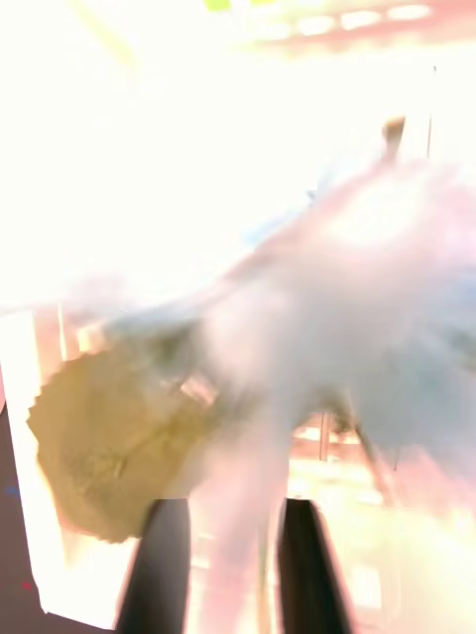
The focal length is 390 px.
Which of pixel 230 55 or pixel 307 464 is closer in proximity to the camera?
pixel 230 55

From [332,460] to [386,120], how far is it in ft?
0.751

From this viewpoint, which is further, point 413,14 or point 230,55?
point 230,55

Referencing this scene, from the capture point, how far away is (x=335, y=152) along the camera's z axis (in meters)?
0.239

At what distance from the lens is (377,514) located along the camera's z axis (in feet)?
0.930

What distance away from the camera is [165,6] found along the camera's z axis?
0.209 meters

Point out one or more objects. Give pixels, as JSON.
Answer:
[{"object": "blurred blue flower", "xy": [377, 297]}]

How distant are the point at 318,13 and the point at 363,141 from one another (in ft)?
0.240

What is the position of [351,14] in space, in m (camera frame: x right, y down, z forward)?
(0.065, -0.170, 0.215)

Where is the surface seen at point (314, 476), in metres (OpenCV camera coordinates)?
(0.059, 0.120, 0.290)

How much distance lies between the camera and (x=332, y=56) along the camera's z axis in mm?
229

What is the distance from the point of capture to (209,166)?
25.6 centimetres

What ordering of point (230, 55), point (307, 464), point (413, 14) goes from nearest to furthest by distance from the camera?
point (413, 14) → point (230, 55) → point (307, 464)

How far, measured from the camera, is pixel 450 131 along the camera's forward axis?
22.3cm

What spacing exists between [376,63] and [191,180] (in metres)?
0.129

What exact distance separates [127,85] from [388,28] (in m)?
0.165

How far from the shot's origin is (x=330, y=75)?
0.232 metres

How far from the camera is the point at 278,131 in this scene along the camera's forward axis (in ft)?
0.807
